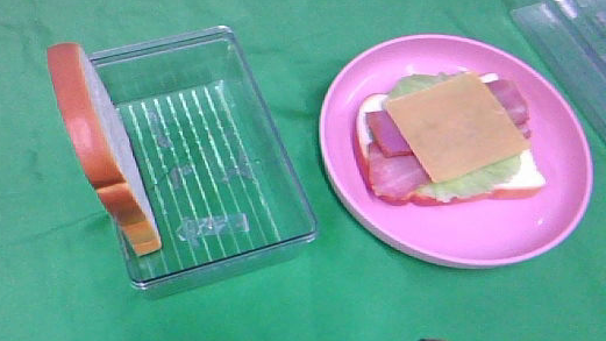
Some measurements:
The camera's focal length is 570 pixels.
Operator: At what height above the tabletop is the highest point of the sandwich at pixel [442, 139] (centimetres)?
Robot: 4.1 cm
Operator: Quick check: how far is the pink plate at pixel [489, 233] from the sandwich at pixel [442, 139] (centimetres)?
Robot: 8.1 cm
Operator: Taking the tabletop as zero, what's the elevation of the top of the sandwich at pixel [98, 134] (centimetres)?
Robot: 13.2 cm
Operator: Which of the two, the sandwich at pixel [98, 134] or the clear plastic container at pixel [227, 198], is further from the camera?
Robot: the clear plastic container
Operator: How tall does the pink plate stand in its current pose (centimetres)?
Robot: 3.0 cm
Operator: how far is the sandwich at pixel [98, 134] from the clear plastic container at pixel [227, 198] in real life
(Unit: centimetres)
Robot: 14.9 cm
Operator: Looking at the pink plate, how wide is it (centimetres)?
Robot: 20.7 cm
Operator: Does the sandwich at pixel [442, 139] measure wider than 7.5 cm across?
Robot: yes
